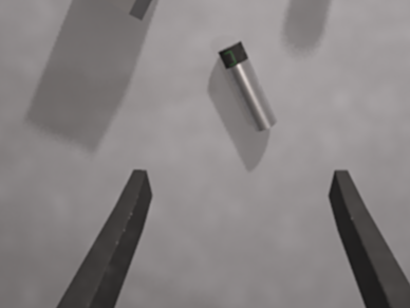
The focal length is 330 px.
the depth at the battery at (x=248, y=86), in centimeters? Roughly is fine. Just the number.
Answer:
23
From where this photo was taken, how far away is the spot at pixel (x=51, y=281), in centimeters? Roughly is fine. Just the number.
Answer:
29
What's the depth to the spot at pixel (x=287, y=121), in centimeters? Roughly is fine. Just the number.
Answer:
26
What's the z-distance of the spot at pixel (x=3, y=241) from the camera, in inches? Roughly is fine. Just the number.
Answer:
11
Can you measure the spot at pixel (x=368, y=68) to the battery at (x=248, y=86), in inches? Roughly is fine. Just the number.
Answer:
4
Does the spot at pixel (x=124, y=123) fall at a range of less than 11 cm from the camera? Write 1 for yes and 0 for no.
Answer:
0
